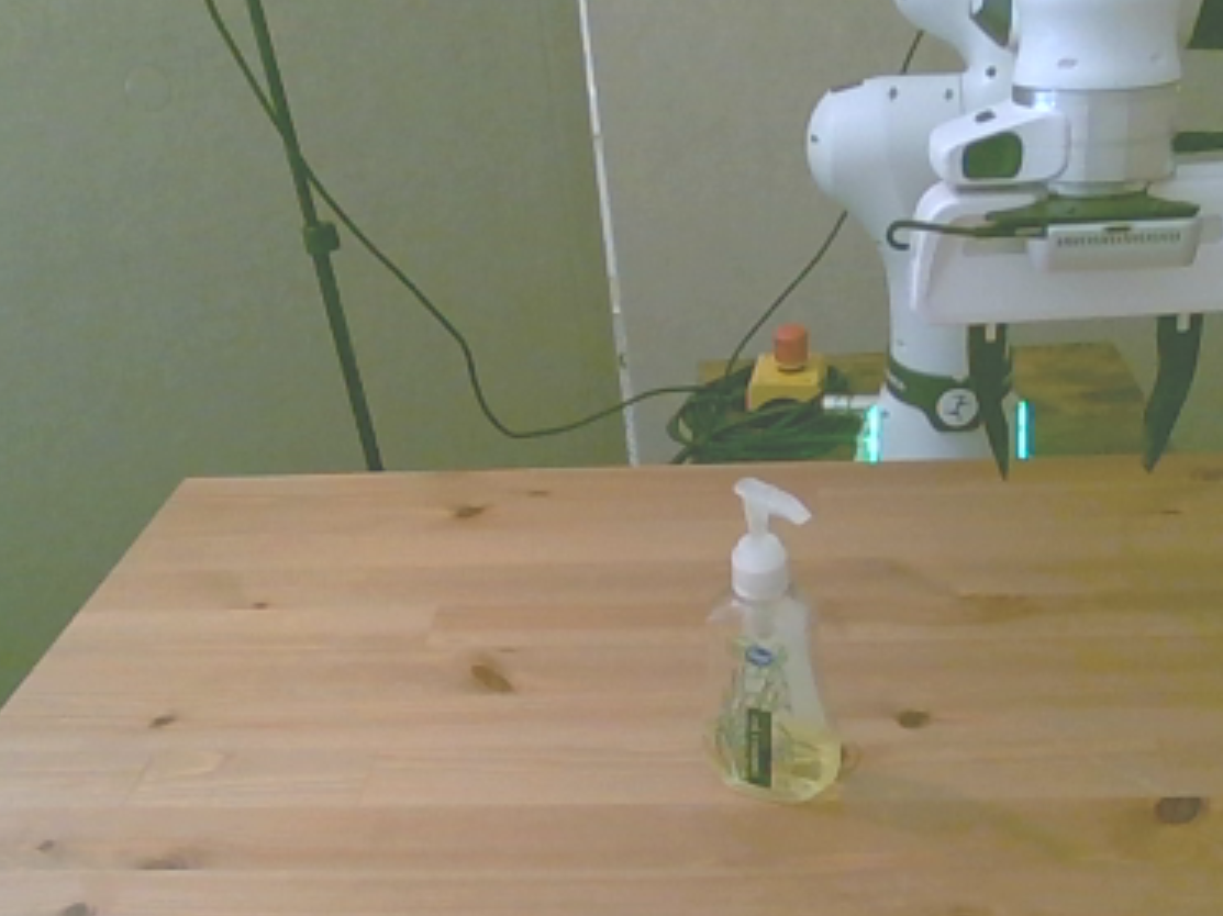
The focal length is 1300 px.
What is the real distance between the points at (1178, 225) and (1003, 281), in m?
0.096
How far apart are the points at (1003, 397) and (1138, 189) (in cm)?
13.4
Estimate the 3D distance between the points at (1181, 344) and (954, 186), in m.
0.164
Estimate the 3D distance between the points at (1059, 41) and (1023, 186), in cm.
7.0
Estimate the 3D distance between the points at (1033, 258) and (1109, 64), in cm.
10.7
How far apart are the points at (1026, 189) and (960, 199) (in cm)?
3.4
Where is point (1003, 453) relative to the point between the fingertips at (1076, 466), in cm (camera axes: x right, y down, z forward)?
-4.6, -0.7, -1.5
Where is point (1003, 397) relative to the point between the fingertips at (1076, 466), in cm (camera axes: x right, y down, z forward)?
-4.9, -3.7, -3.1
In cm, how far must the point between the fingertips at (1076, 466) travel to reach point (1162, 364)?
7.9
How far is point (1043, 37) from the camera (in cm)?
64.7
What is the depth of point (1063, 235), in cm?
69.9
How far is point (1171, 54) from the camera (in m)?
0.645
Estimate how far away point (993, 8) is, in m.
0.688
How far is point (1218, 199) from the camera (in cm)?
68.6
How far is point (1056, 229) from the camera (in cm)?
69.7
